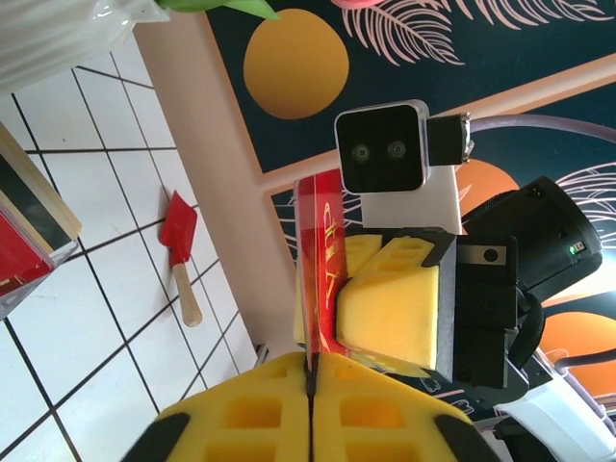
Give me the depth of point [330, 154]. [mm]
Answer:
around 667 mm
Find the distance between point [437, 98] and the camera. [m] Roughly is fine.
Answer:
around 0.63 m
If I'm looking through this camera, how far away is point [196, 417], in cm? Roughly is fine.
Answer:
around 6 cm
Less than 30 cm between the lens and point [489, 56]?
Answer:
no
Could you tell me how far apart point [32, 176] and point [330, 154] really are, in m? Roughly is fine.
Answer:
around 0.49 m
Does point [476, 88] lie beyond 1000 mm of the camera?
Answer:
no
